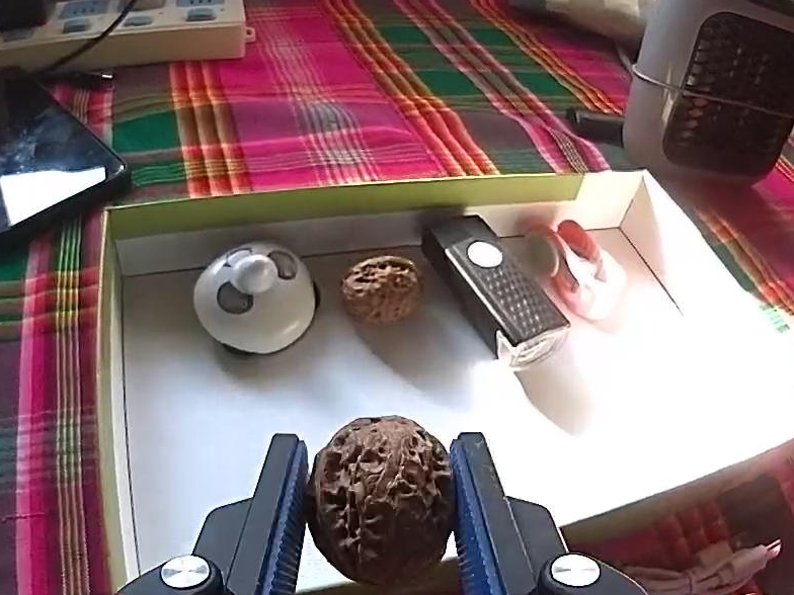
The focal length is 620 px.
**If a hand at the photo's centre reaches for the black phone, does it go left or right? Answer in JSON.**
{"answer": "left"}

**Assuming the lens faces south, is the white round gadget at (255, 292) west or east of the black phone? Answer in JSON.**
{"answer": "west"}

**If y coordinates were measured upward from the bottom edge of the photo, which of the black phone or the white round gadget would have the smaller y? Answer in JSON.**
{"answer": "the white round gadget"}

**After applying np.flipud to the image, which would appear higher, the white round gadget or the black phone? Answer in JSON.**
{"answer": "the white round gadget"}

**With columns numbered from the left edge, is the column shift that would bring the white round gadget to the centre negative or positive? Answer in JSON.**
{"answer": "positive"}

